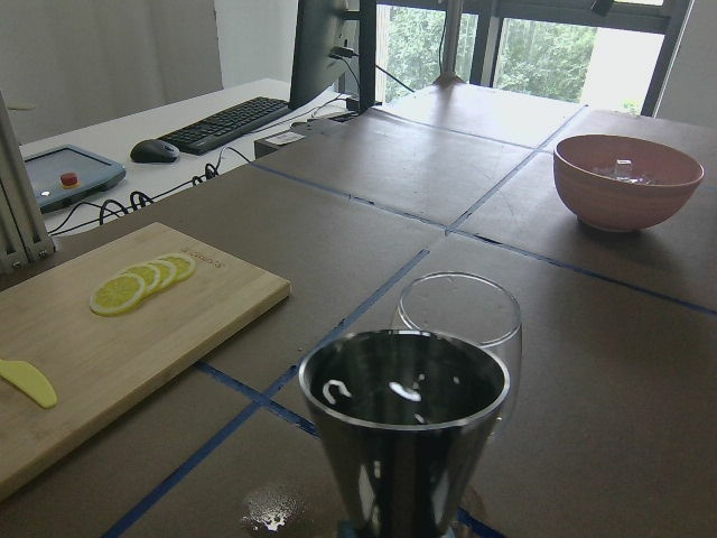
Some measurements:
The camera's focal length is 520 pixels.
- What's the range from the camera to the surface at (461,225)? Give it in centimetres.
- 75.2 cm
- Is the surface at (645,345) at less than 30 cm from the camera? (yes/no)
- No
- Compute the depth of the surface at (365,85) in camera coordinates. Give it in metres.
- 1.363 m
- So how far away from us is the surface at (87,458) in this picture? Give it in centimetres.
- 41.3 cm
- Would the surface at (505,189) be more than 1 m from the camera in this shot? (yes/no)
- No
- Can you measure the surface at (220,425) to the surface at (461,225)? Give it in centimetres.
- 45.2 cm
